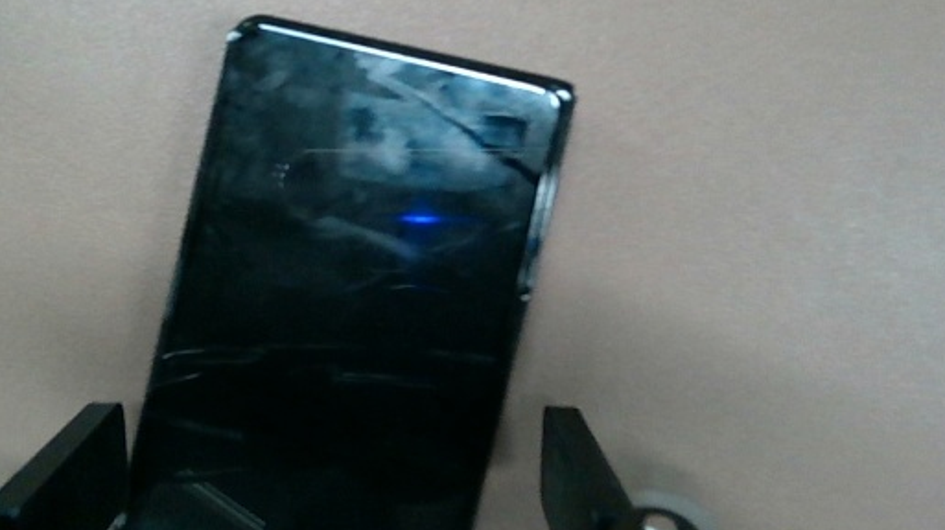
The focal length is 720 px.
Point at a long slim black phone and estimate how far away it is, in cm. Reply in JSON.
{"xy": [378, 175], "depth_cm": 14.4}
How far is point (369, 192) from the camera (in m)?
0.144
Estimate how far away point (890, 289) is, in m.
0.160
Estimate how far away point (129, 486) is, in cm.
14.6
